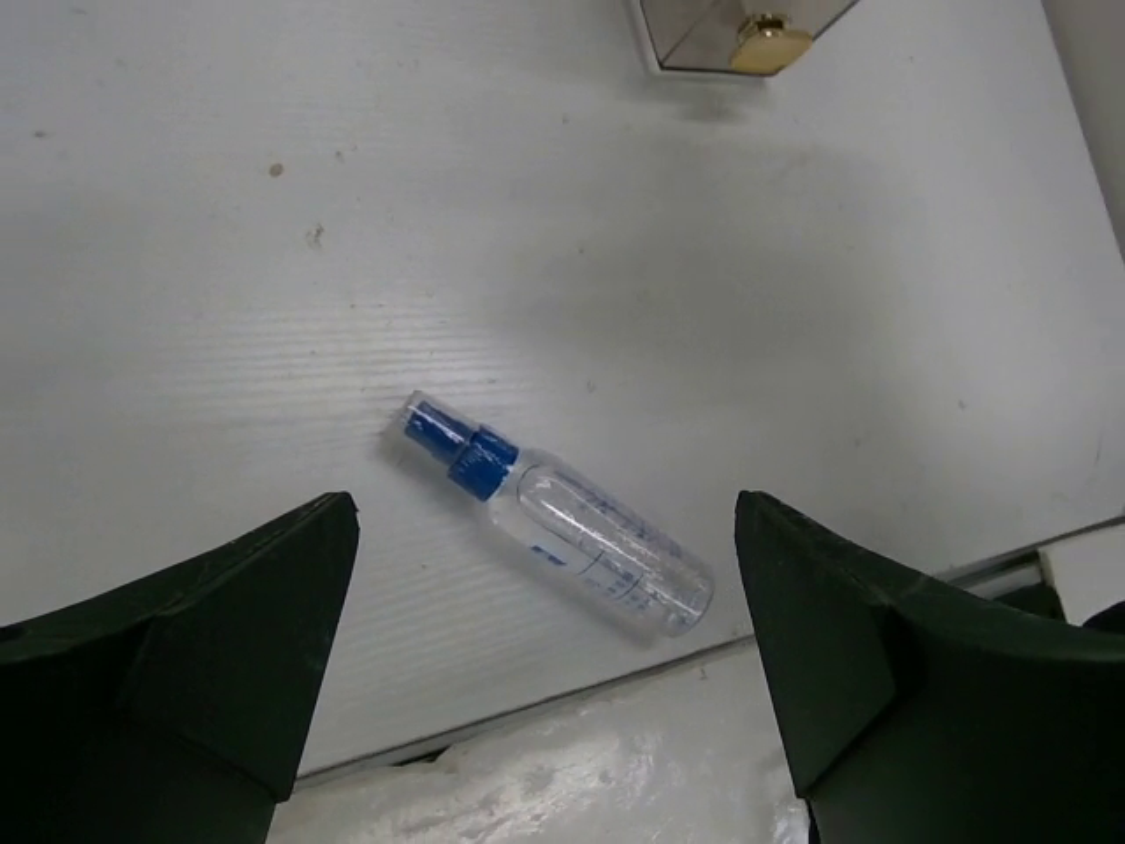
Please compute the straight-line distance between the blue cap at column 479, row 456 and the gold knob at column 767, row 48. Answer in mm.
248
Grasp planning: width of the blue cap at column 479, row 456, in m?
0.017
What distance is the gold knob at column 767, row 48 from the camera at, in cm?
32.7
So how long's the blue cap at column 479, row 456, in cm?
4.2
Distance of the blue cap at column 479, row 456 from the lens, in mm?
234
